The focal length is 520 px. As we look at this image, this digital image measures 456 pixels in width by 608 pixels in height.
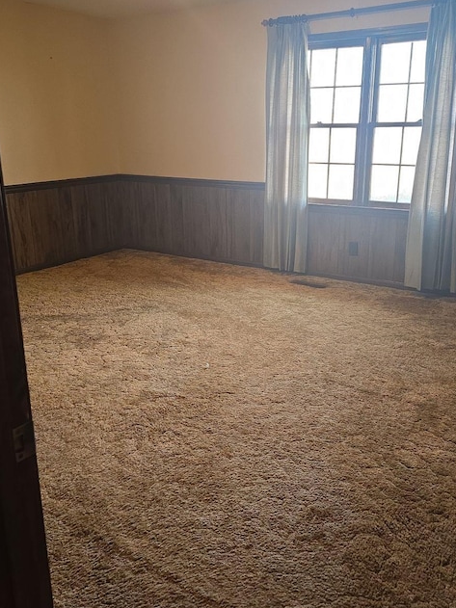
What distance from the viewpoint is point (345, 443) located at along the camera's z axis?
2.34 meters

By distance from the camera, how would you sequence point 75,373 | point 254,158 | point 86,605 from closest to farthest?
1. point 86,605
2. point 75,373
3. point 254,158

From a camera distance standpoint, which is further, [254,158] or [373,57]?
[254,158]

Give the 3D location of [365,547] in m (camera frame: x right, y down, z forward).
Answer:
(0.46, 0.81, 1.77)

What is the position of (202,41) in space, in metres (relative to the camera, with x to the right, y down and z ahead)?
(-0.25, -2.61, 5.09)

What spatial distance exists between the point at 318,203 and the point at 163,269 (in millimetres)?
1673

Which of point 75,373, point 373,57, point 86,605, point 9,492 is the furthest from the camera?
point 373,57

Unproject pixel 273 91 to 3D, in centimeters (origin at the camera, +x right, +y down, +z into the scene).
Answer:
(41, -194, 467)

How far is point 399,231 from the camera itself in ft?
14.6

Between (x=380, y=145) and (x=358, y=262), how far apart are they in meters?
1.04

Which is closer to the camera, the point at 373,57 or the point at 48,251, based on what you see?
the point at 373,57

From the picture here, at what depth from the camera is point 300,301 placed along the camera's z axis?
427 cm

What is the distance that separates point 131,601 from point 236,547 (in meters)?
0.37

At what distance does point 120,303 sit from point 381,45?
305 cm

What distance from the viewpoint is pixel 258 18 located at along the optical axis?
4.70m

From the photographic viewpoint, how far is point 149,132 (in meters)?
5.75

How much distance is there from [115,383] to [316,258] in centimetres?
267

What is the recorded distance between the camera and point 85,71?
18.1 ft

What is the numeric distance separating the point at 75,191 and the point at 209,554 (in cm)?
462

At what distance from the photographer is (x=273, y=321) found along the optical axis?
3.81 metres

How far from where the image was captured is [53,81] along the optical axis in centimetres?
519

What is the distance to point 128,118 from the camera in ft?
19.2

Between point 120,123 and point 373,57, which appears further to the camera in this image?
point 120,123
